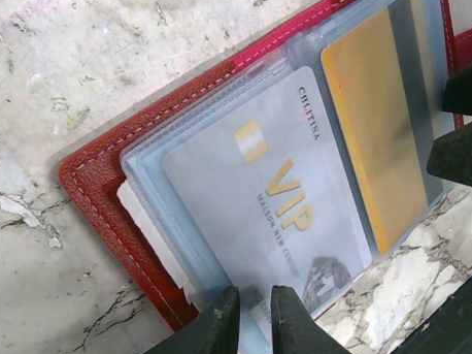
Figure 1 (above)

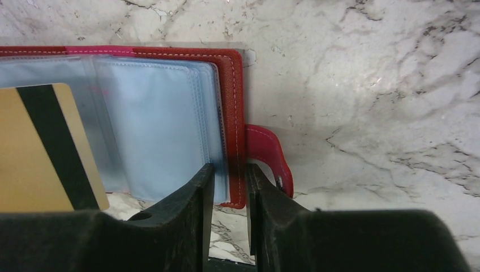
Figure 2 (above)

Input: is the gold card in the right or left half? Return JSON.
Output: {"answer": "left"}
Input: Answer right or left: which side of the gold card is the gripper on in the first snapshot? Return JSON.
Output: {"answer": "left"}
